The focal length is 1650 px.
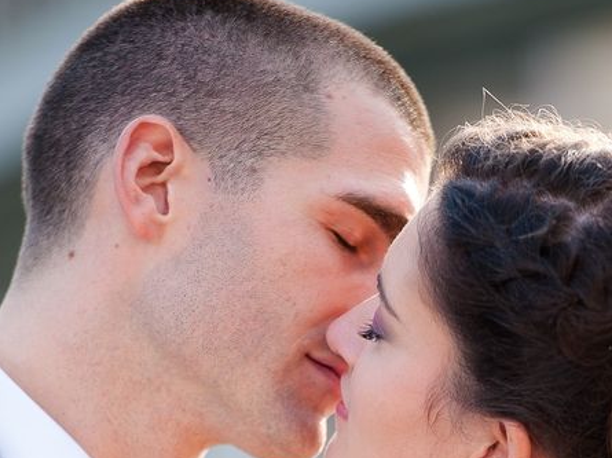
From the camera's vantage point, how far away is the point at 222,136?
4.02 metres

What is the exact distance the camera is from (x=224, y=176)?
3989 mm

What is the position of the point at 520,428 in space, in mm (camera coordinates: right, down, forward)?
(428, 398, 3291)

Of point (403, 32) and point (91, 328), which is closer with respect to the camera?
point (91, 328)

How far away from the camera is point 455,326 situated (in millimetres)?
3366

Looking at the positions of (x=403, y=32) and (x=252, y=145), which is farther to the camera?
(x=403, y=32)

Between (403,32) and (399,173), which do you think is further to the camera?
(403,32)

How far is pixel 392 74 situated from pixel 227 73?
44 cm

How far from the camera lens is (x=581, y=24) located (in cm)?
1272

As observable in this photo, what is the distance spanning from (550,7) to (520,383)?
9.50m

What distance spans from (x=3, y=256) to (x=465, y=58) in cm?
450

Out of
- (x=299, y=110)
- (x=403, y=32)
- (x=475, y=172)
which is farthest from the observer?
(x=403, y=32)

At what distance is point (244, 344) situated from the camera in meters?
3.94

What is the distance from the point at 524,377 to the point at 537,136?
53 cm

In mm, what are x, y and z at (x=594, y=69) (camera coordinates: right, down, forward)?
(2341, -1293, 13364)

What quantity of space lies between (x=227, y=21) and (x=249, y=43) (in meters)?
0.09

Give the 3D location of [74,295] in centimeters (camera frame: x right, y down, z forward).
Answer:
(-54, 15, 388)

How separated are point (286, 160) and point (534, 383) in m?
1.02

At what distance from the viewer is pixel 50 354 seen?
12.4 feet

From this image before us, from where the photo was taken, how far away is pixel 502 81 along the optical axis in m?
13.4

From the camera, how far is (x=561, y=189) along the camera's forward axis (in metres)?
3.32

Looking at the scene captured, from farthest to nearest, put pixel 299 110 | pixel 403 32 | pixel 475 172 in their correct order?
pixel 403 32, pixel 299 110, pixel 475 172

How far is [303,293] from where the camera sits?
156 inches
